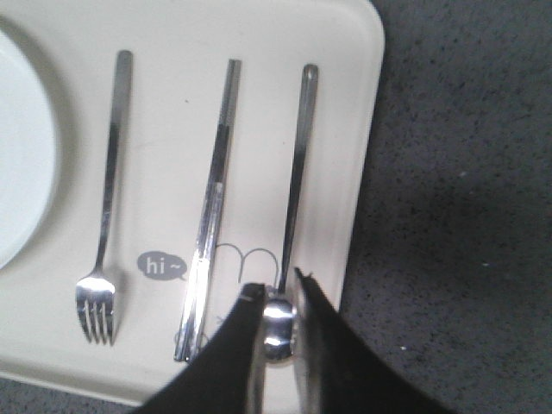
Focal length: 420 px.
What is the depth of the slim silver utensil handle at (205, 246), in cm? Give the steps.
Physical size ~ 18.8 cm
Edge pixels: (185, 361), (239, 60)
Apparent size = sqrt((239 - 185)**2 + (361 - 60)**2) = 306 px
Distance = focal length * physical size / apparent size = 420 * 18.8 / 306 = 25.8 cm
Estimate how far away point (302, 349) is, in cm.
9.7
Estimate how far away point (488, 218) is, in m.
0.251
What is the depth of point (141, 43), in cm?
26.7
